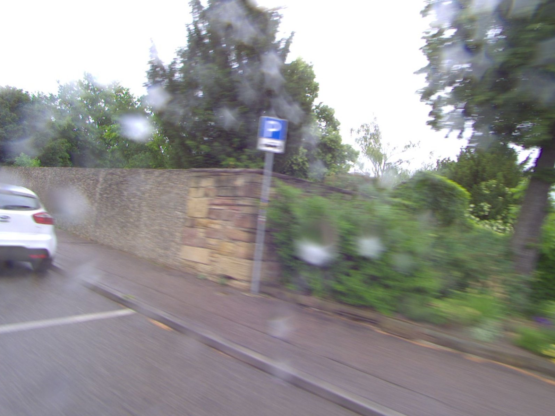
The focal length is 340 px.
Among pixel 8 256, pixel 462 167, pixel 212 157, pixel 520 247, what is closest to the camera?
pixel 8 256

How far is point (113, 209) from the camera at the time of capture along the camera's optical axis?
32.8ft

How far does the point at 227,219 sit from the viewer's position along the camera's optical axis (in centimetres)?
669

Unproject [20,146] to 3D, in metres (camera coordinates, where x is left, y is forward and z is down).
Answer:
(15.51, 21.15, -3.59)

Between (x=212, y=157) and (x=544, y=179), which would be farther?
(x=212, y=157)

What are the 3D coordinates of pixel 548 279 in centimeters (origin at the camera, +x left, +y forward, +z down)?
(-805, 991, 204)

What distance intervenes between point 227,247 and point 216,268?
49 cm

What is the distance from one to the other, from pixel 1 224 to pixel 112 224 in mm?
4563

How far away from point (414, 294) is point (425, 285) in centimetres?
31

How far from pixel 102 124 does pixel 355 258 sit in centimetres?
4046

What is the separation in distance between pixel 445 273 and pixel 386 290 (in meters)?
1.58

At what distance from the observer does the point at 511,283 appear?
19.8 feet

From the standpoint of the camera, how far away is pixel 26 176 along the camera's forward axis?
16.5 metres

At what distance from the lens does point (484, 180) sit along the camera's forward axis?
19.2 m

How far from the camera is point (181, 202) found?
25.9 ft

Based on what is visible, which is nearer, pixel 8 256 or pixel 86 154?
pixel 8 256

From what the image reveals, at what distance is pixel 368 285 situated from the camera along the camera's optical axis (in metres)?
5.61

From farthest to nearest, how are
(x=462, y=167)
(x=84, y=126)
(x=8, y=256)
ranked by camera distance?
(x=84, y=126), (x=462, y=167), (x=8, y=256)

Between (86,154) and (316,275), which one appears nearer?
(316,275)

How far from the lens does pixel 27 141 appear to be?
20.9m

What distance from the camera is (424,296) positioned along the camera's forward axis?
5305mm

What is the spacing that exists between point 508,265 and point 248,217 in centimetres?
505

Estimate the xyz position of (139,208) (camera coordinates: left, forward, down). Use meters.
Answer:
(3.60, 9.06, 0.03)
